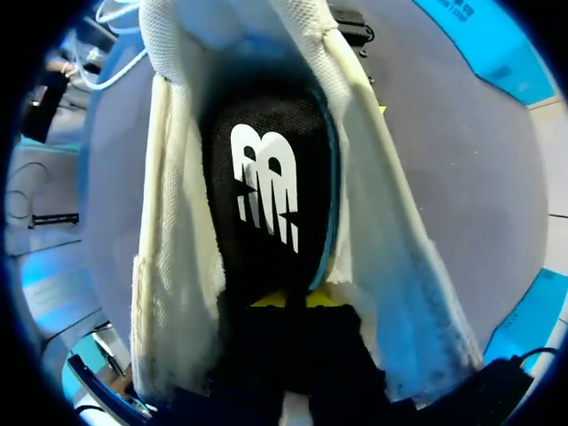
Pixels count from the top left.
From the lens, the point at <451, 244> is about 124mm away.
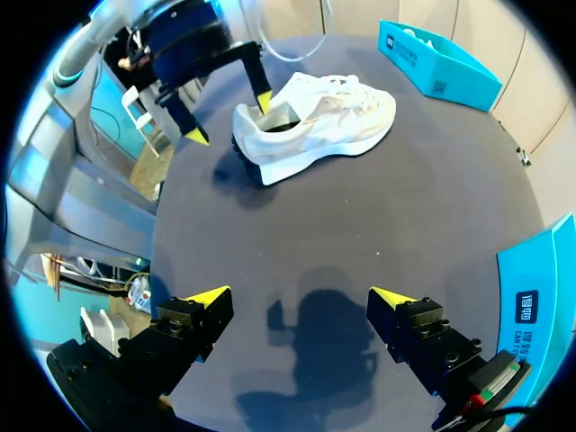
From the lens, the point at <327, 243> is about 250mm away.
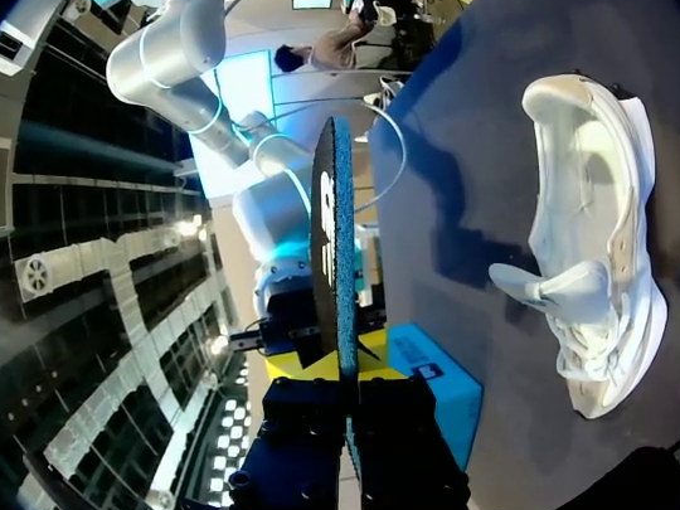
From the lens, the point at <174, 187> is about 5155mm away.
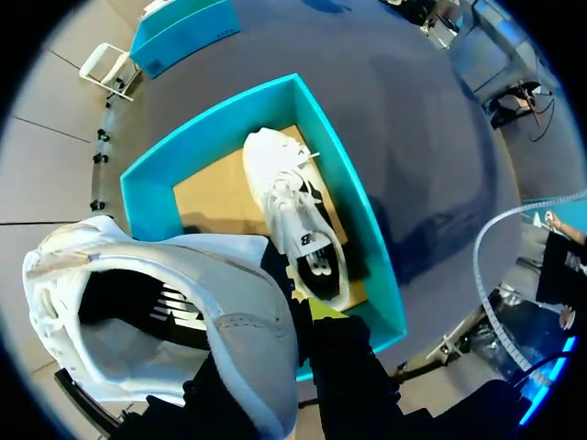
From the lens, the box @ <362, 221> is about 218mm away.
